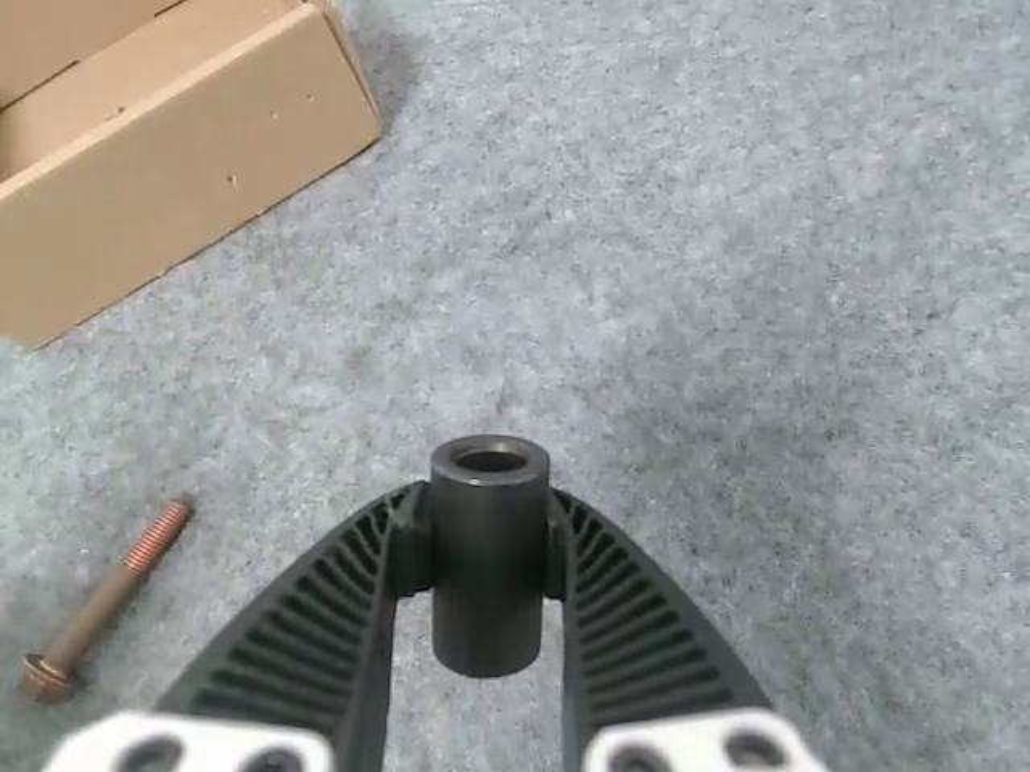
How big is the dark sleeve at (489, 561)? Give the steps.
Real size: about 4.2 cm
Edge pixels: (489, 435), (489, 676)
Size in the image = 676 - 435 = 241 px
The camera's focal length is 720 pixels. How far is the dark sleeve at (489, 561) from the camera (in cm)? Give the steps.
Depth = focal length * real size / size in the image = 720 * 4.2 / 241 = 12.5 cm
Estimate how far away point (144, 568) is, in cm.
25.4
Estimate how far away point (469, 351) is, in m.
0.27
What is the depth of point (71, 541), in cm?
27.3
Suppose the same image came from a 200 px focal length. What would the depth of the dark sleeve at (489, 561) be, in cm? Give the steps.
Depth = focal length * real size / size in the image = 200 * 4.2 / 241 = 3.5 cm
